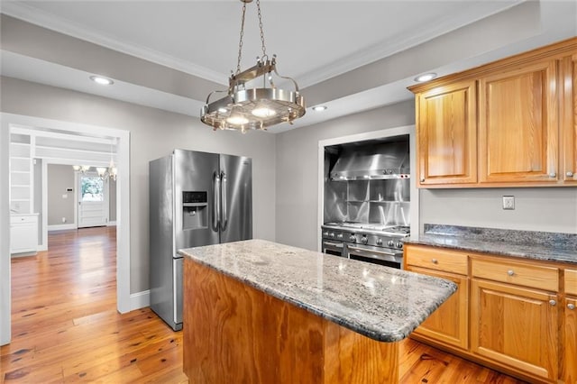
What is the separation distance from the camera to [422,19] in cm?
219

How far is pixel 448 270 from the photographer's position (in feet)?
7.36

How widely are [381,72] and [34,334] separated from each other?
4.15 m

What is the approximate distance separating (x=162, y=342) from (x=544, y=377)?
2.97m

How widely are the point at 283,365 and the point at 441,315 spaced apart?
5.60 ft

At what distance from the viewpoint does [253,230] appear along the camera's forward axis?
4477mm

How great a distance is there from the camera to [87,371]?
2.13m

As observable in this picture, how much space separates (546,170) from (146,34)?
3.36 meters

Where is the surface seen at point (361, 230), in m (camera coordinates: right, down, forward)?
(0.85, 0.45, 3.25)

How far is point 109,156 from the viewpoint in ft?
29.9

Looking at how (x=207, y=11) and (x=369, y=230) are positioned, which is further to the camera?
(x=369, y=230)

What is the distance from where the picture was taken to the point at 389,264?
3.04 metres

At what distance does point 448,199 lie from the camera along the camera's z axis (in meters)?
2.73

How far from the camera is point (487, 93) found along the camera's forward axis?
226cm

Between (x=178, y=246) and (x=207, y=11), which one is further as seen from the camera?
(x=178, y=246)

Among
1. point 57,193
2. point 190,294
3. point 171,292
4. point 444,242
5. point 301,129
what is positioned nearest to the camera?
point 190,294

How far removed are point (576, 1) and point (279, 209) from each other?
12.5ft

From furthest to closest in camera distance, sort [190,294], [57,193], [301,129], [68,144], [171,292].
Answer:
[57,193] → [68,144] → [301,129] → [171,292] → [190,294]

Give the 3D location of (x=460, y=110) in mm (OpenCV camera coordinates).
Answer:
(1491, -708, 2408)

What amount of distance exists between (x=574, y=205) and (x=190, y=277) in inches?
114

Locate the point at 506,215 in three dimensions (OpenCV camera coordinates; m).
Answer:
(1.87, 0.21, 2.39)

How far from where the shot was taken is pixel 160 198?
305cm
